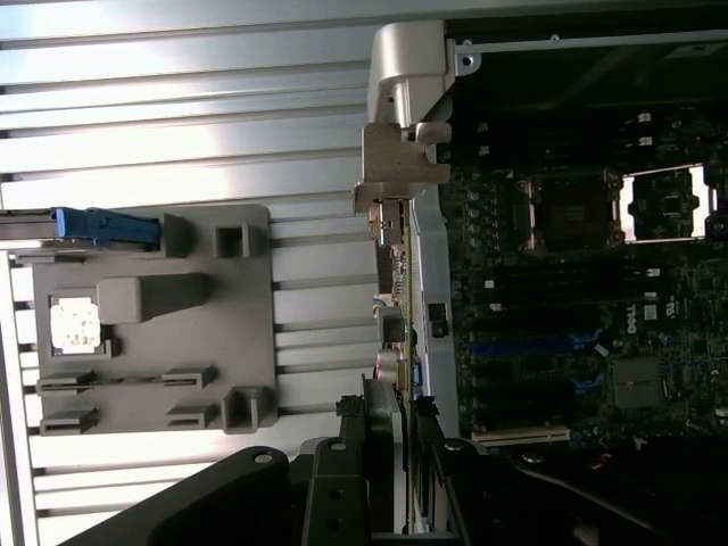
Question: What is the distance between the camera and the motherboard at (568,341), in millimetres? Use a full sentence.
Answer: From the lens, the motherboard at (568,341) is about 406 mm away.

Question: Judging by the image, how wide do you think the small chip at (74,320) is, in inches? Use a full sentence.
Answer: Width-wise, the small chip at (74,320) comes in at 1.8 in.

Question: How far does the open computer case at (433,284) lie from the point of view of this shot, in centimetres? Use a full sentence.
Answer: In this image, the depth of the open computer case at (433,284) is roughly 25.3 cm.

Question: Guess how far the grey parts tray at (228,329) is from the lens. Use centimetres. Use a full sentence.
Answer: The grey parts tray at (228,329) lies at roughly 41.6 cm from the camera.

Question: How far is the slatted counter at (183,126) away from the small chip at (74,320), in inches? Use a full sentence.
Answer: A string stretched from the slatted counter at (183,126) to the small chip at (74,320) would measure 7.9 in.

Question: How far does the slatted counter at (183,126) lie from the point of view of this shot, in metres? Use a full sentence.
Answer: The slatted counter at (183,126) sits 0.413 m from the camera.

